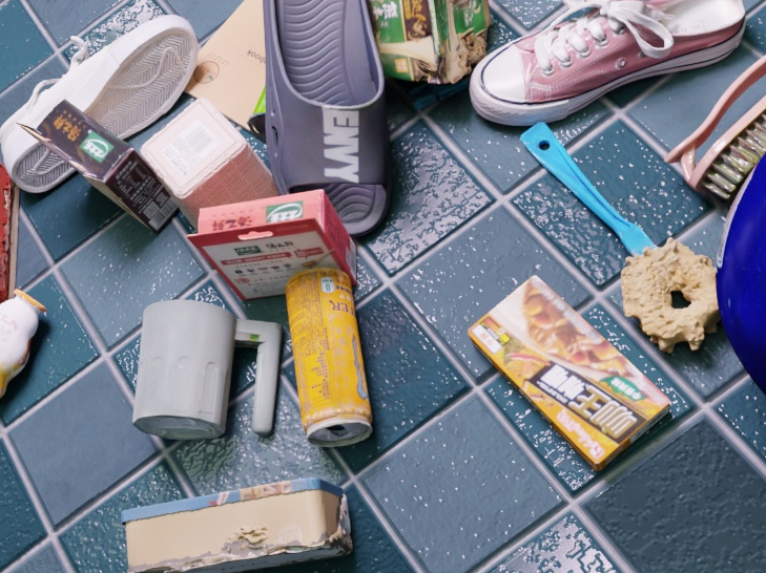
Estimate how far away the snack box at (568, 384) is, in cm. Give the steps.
Edge pixels: (504, 298), (637, 438)
Physical size ~ 15.3 cm
Size in the image = sqrt((637 - 504)**2 + (438 - 298)**2) = 193 px
Focal length ~ 960 px
Depth = focal length * physical size / size in the image = 960 * 15.3 / 193 = 76.1 cm
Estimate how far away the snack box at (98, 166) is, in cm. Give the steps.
Edge pixels: (46, 116), (173, 214)
Physical size ~ 15.4 cm
Size in the image = sqrt((173 - 46)**2 + (214 - 116)**2) = 160 px
Depth = focal length * physical size / size in the image = 960 * 15.4 / 160 = 92.4 cm
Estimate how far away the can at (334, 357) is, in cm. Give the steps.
Edge pixels: (316, 267), (340, 445)
Physical size ~ 15.2 cm
Size in the image = sqrt((340 - 316)**2 + (445 - 267)**2) = 180 px
Depth = focal length * physical size / size in the image = 960 * 15.2 / 180 = 81.1 cm
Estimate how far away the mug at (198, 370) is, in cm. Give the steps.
Edge pixels: (136, 372), (278, 371)
Physical size ~ 12.3 cm
Size in the image = sqrt((278 - 136)**2 + (372 - 371)**2) = 142 px
Depth = focal length * physical size / size in the image = 960 * 12.3 / 142 = 83.2 cm
